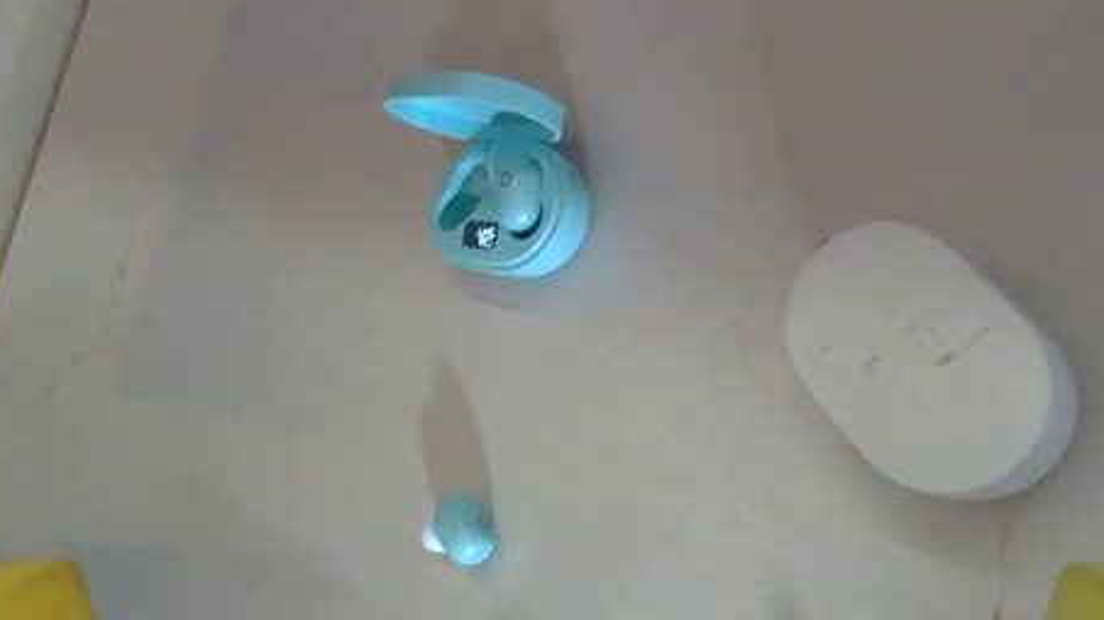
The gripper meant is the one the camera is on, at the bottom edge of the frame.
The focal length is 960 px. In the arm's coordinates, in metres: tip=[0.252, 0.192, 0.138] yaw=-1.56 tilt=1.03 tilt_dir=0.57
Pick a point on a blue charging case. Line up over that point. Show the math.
Blue charging case: at (443, 103)
Going straight down, the gripper lands at: (1007, 617)
Offset right in the image ≈ -0.122 m
Offset up in the image ≈ 0.138 m
Image right, in the arm's axes = (cos(yaw), sin(yaw)) = (cos(-1.56), sin(-1.56)) = (0.011, -1.000)
Image up, in the arm's axes = (-sin(yaw), cos(yaw)) = (1.000, 0.011)
Move = offset right × image right + offset up × image up = -0.122 × (0.011, -1.000) + 0.138 × (1.000, 0.011) = (0.137, 0.124) m
New position = tip + move = (0.252, 0.192) + (0.137, 0.124) = (0.389, 0.316) m
Length of the move = √(0.137² + 0.124²) = 0.185 m
Lined up before the move (within 0.02 m)? 0.185 ≥ 0.02, so no
